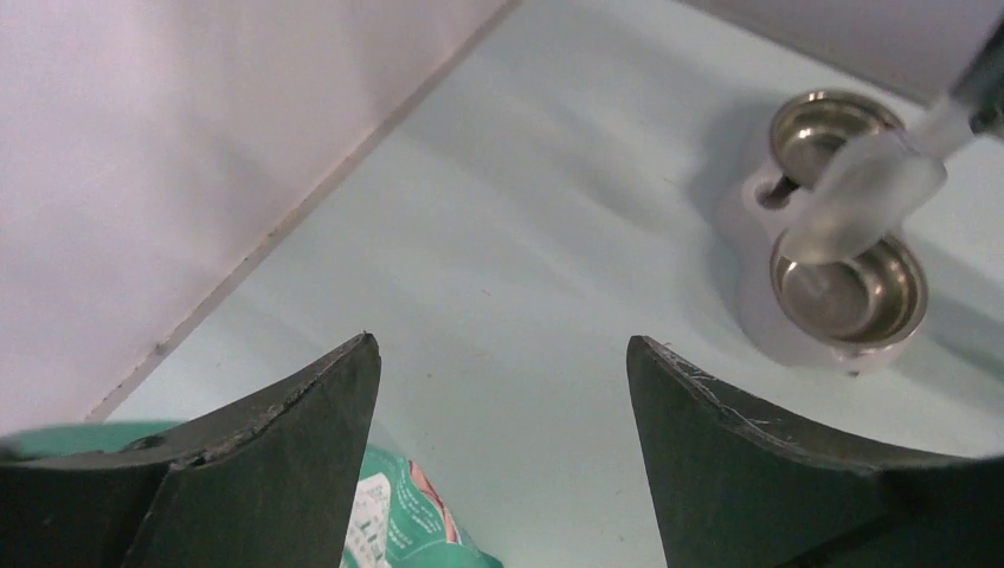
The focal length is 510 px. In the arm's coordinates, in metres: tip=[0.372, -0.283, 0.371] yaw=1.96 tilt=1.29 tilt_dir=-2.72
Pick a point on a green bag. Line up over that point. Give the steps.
Green bag: at (403, 535)
Where the gripper would land: (547, 454)
Gap right in the image ≈ -0.073 m
Gap up in the image ≈ -0.059 m
Image right, in the arm's axes = (cos(yaw), sin(yaw)) = (cos(1.96), sin(1.96)) = (-0.379, 0.925)
Image up, in the arm's axes = (-sin(yaw), cos(yaw)) = (-0.925, -0.379)
Move = gap right × image right + gap up × image up = -0.073 × (-0.379, 0.925) + (-0.059) × (-0.925, -0.379) = (0.082, -0.045) m
New position = tip + move = (0.372, -0.283) + (0.082, -0.045) = (0.454, -0.328) m
Distance to move = √(0.082² + (-0.045)²) = 0.094 m
Lined up before moving (within 0.02 m)? 0.094 ≥ 0.02, so no
